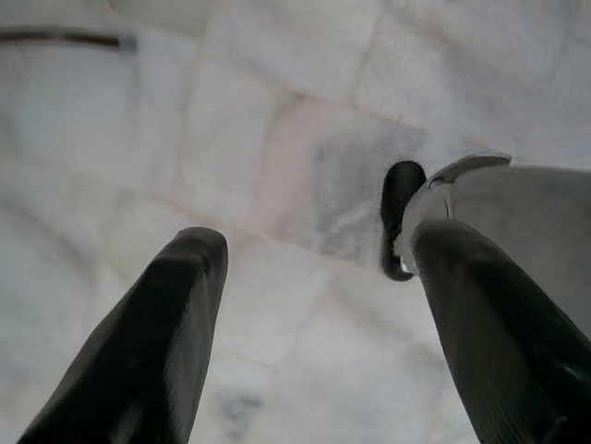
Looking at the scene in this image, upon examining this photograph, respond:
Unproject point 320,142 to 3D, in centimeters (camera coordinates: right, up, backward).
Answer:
(3.2, 12.7, -61.1)

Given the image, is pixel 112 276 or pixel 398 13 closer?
pixel 398 13

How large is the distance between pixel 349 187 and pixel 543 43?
13.99 inches

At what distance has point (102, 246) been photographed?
689 millimetres

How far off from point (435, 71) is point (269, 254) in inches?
15.52

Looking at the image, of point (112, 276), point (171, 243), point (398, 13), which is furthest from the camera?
point (112, 276)

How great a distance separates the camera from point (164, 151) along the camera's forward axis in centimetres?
64.3

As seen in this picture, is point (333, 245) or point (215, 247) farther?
point (333, 245)

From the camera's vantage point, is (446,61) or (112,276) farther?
(112,276)

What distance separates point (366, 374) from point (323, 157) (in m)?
0.376

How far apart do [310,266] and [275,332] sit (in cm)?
13.4

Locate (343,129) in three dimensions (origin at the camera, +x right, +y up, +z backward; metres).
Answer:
(0.067, 0.147, -0.605)

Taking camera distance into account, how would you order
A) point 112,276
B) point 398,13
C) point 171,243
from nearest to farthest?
point 171,243, point 398,13, point 112,276

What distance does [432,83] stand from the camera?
1.912 feet

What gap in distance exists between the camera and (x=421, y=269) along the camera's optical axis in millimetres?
103

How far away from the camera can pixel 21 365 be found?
2.612 ft

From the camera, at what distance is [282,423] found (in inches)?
26.90

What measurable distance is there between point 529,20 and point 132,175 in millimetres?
677

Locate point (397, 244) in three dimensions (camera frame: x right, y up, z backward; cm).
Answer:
(15.7, -3.8, -61.5)

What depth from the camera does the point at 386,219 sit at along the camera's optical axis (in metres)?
0.613

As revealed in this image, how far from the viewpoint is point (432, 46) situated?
0.576 m

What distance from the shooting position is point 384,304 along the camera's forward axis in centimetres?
63.2

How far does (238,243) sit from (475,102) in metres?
0.442
